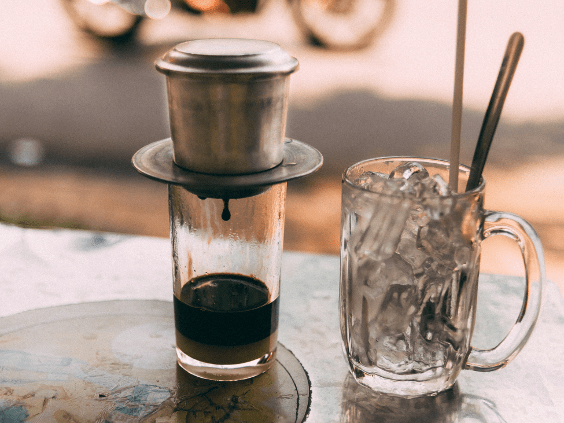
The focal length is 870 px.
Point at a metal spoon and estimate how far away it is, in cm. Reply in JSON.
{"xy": [495, 107], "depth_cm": 43.3}
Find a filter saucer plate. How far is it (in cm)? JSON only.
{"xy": [225, 185], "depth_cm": 42.0}
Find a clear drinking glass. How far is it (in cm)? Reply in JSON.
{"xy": [423, 280], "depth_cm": 44.7}
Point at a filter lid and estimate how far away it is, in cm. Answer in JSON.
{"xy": [227, 58], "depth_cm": 41.5}
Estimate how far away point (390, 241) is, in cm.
44.6
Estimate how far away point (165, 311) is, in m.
0.55
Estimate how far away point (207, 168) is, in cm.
43.3
